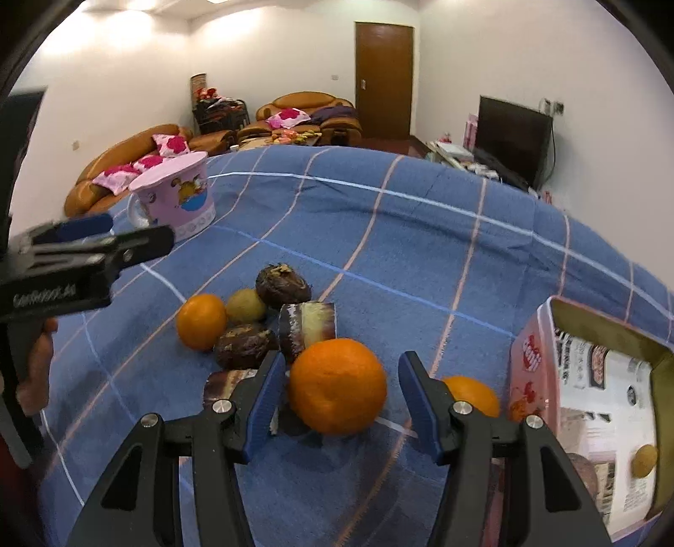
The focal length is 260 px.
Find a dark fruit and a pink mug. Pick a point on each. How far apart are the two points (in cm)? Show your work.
Dark fruit: at (279, 285), depth ≈ 15.7 cm
Pink mug: at (172, 194), depth ≈ 21.6 cm
Difference across the image ≈ 16.9 cm
Depth difference = 21.6 - 15.7 = 5.9 cm
Total distance = sqrt(difference across the image^2 + depth difference^2) = sqrt(16.9^2 + 5.9^2) = 17.9 cm
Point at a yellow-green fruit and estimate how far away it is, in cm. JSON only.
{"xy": [244, 304], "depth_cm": 15.7}
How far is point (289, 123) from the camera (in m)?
2.68
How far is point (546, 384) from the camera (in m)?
0.09
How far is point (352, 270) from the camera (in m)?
0.21
